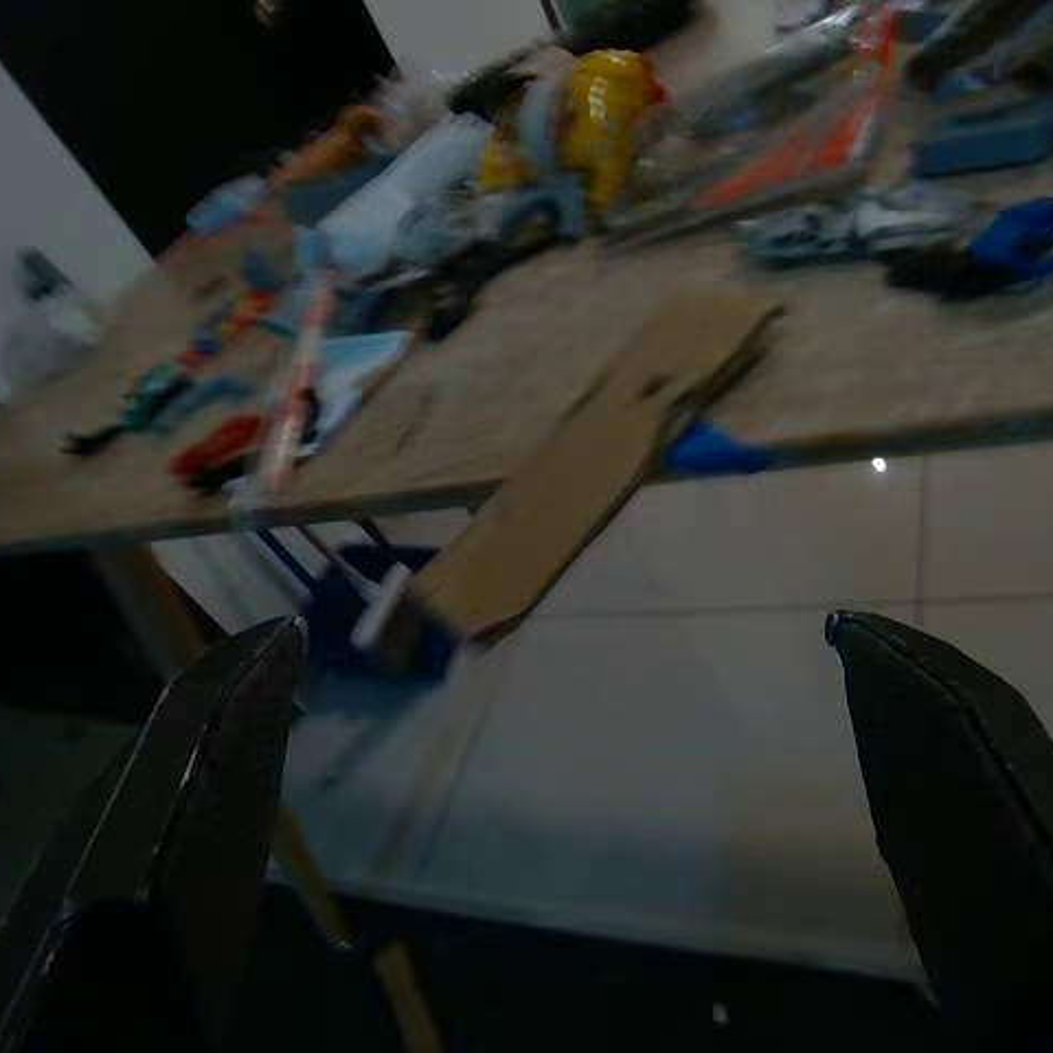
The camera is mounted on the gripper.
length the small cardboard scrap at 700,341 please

15.4 centimeters

